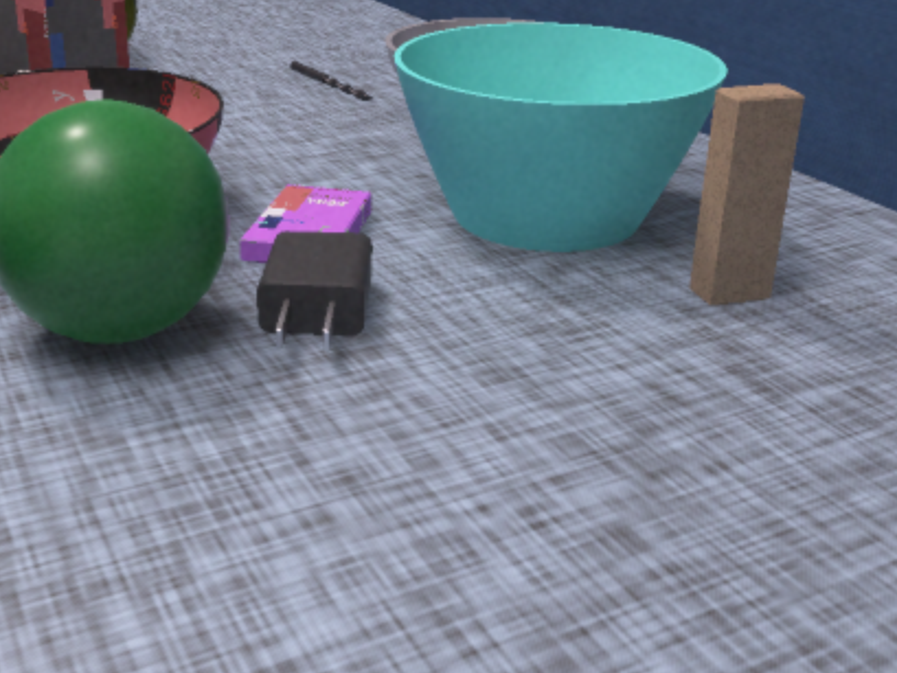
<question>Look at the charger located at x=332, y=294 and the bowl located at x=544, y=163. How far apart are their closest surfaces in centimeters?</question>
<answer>4.2 cm</answer>
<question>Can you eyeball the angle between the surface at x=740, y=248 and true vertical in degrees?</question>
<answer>0°</answer>
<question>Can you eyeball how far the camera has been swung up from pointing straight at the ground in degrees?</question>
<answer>62°</answer>
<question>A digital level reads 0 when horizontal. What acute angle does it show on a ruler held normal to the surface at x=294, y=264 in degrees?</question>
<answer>90°</answer>
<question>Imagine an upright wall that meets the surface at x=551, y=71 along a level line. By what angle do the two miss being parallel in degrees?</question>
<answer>20°</answer>
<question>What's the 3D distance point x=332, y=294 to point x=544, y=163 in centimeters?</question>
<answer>8.3 cm</answer>
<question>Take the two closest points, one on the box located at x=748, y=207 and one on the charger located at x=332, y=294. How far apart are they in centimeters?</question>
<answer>9.8 cm</answer>
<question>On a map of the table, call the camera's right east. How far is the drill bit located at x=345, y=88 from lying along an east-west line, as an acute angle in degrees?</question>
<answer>54°</answer>
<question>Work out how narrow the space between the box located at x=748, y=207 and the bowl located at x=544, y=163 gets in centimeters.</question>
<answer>1.6 cm</answer>
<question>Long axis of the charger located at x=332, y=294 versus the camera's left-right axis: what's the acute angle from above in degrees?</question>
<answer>90°</answer>
